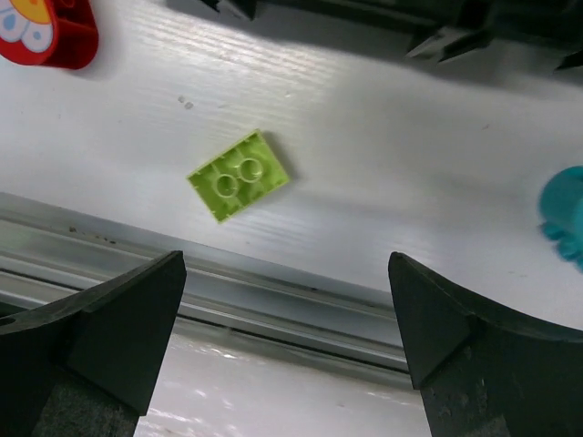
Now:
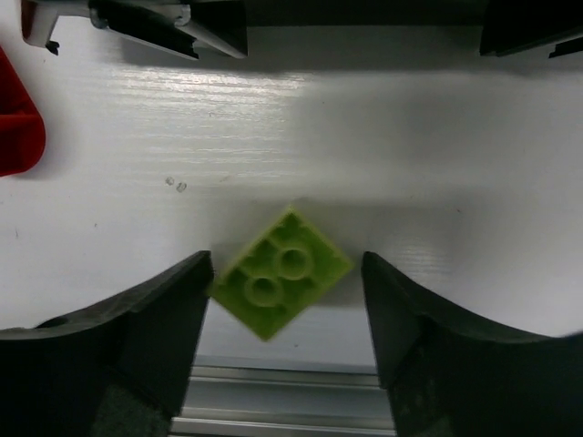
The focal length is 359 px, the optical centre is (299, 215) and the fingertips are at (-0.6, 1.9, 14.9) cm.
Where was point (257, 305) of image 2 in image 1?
[218, 195]
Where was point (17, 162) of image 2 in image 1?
[72, 61]
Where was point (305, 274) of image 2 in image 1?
[256, 179]
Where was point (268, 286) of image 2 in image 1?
[229, 182]
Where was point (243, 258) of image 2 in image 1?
[216, 158]
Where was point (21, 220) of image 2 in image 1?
[64, 106]
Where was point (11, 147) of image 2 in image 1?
[70, 48]
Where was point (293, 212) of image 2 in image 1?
[257, 133]
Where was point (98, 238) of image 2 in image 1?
[119, 131]
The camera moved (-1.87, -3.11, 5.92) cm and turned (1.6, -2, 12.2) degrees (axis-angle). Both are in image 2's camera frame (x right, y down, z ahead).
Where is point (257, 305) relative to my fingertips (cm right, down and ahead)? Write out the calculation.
In image 1: (218, 195)
Lens distortion: small
Corrected for the turn = (218, 195) rotated by (-1.6, 2, -12.2) degrees = (230, 221)
Parallax in y = 221 - 305 = -84 px
Pixels from centre = 221 - 215 = 6 px
Depth = (focal length · move down - pixels from centre · move ahead) / parallax = (359 · (-3.11) - 6 · 5.92) / (-84) = (-1116.49 - 35.52) / (-84) = -1152.01 / (-84) = 13.7 cm
Right of the camera = (x - centre x) · depth / focal length = (257 - 299) · 13.7 / 359 = -1.6 cm
Down from the camera = (y - centre y) · depth / focal length = (305 - 215) · 13.7 / 359 = 3.4 cm
From the fingertips = (right, down, depth) - fingertips = (-1.6, 3.4, 13.7) - (-0.6, 1.9, 14.9) = (-1.0, 1.5, -1.2) cm
Would the fingertips close on that exact spot? yes
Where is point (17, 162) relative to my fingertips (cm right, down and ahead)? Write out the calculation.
In image 1: (72, 61)
Lens distortion: small
Corrected for the turn = (72, 61) rotated by (-1.6, 2, -12.2) degrees = (66, 124)
Parallax in x = 66 - 17 = 49 px
Pixels from centre = 66 - 299 = -233 px
Depth = (focal length · move right - pixels from centre · move ahead) / parallax = (359 · (-1.87) - (-233) · 5.92) / 49 = (-671.33 - (-1379.36)) / 49 = 708.03 / 49 = 14.4 cm
Right of the camera ≈ -11.5 cm
Down from the camera ≈ -2.2 cm
From the fingertips = (right, down, depth) - fingertips = (-11.5, -2.2, 14.4) - (-0.6, 1.9, 14.9) = (-10.9, -4.1, -0.5) cm
Would the fingertips close on that exact spot? no
